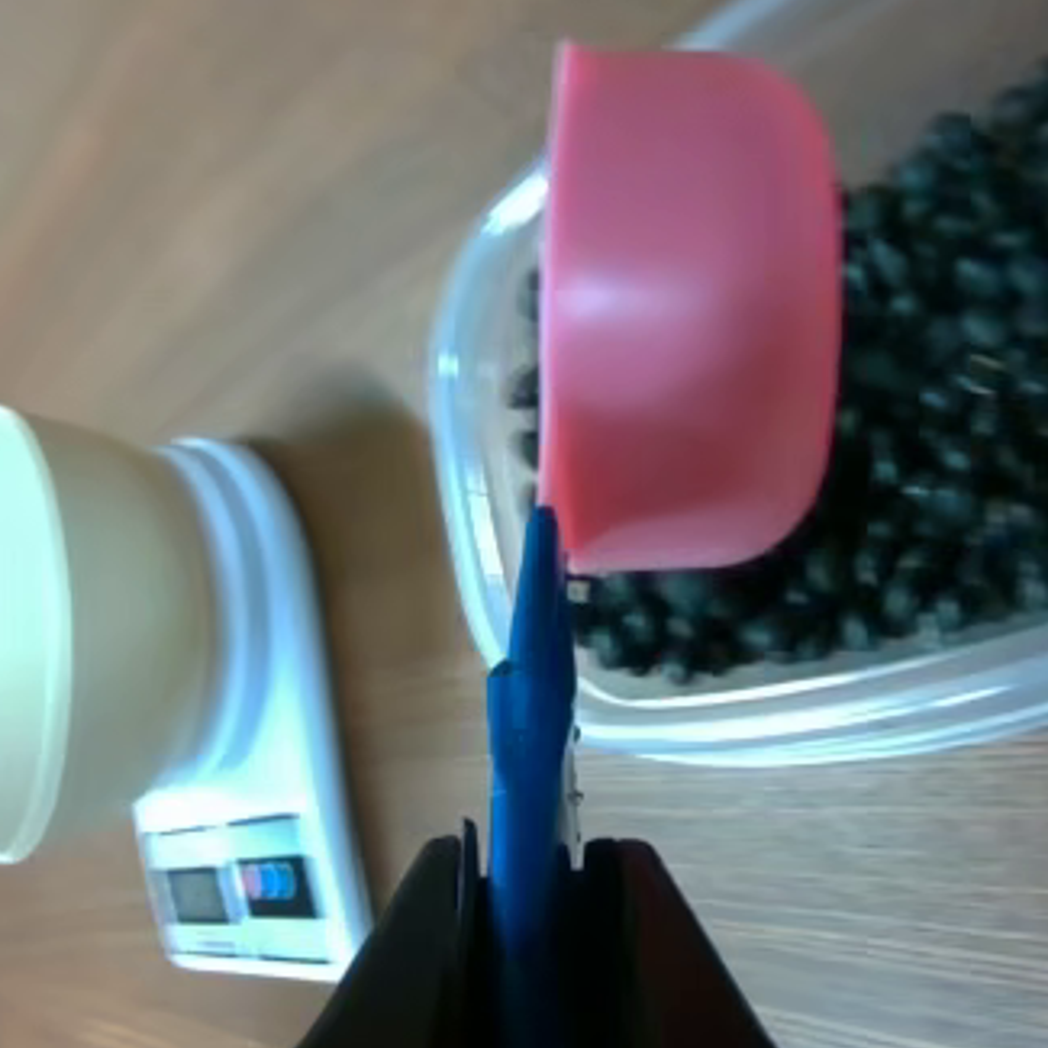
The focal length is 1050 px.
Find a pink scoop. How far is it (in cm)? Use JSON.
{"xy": [691, 207], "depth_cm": 12.6}
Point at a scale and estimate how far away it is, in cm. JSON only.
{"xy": [259, 907], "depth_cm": 40.8}
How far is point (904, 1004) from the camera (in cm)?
22.9
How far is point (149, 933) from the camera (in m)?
0.53
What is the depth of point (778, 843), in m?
0.25
